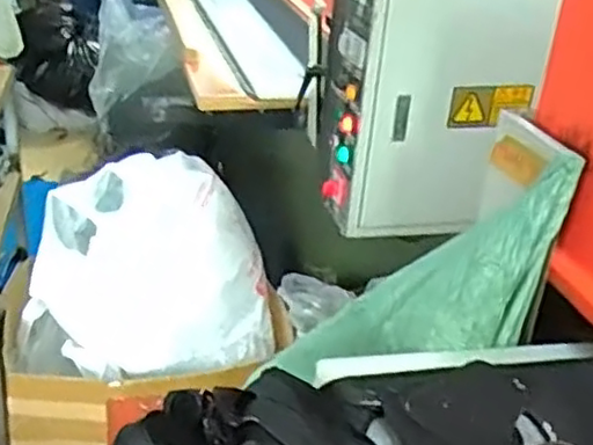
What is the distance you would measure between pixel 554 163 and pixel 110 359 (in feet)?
3.26

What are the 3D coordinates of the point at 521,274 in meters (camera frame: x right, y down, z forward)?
(0.254, 0.058, 0.868)

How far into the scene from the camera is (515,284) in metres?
0.87

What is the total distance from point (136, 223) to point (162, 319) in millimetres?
216

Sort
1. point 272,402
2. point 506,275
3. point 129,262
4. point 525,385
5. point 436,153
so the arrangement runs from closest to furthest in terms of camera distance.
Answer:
point 272,402 < point 525,385 < point 506,275 < point 436,153 < point 129,262

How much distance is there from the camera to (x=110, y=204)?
5.500 ft

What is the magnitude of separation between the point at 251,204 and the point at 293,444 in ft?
5.26

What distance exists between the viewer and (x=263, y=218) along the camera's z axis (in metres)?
2.23

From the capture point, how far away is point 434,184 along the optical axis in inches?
56.30

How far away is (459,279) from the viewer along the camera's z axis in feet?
2.91

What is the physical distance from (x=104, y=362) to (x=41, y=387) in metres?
0.14

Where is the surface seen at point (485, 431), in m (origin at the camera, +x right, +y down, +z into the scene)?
(0.178, 0.198, 0.721)

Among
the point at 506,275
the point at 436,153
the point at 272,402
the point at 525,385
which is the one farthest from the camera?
the point at 436,153

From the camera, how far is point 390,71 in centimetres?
128.5

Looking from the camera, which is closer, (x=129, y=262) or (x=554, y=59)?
(x=554, y=59)

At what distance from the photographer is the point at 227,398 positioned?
0.72 metres

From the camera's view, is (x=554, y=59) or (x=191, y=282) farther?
(x=191, y=282)

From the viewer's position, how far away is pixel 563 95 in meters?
0.90

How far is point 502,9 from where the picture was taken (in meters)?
1.26

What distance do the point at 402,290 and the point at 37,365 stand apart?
3.165 feet

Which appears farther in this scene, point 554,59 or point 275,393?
point 554,59

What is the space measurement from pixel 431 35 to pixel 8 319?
3.455 feet

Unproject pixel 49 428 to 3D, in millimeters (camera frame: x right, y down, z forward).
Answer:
(-521, 434, 1512)
